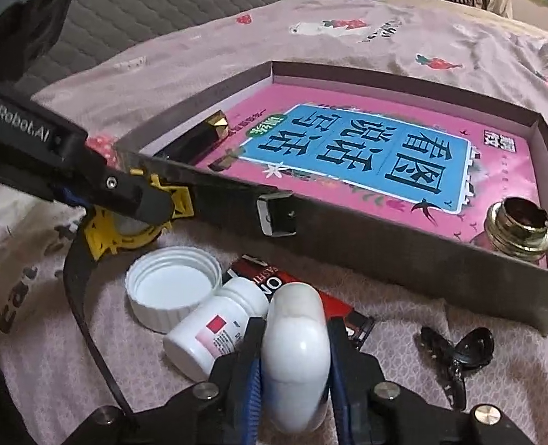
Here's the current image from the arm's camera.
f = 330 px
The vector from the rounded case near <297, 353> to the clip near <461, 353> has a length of 8.1 cm.
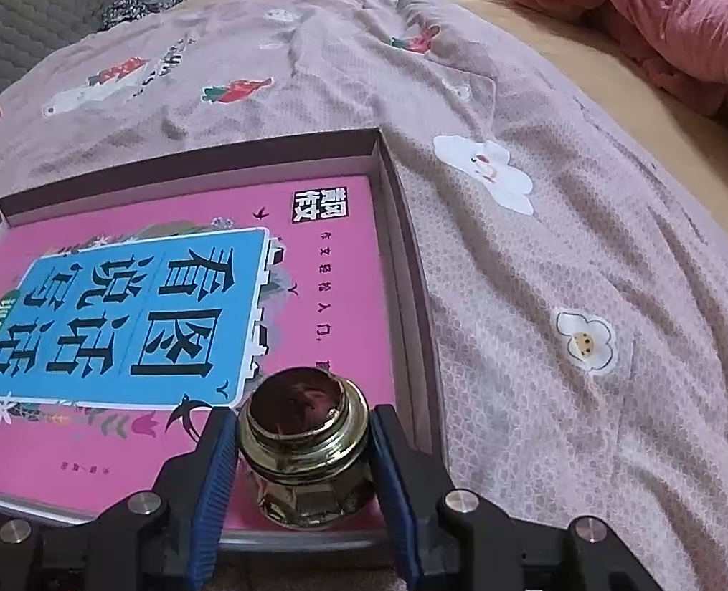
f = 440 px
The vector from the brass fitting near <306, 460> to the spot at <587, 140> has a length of 29.1 cm.
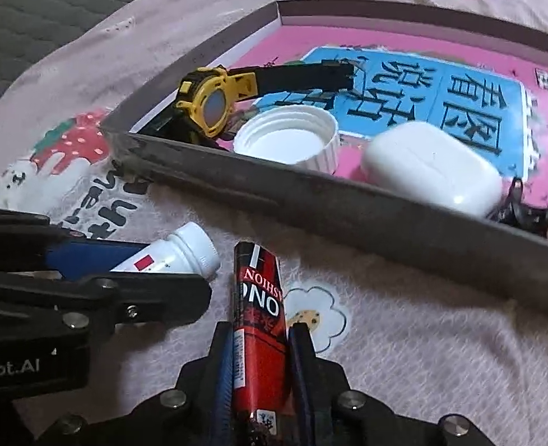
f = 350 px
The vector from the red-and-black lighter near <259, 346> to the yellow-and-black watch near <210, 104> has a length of 13.4 cm.
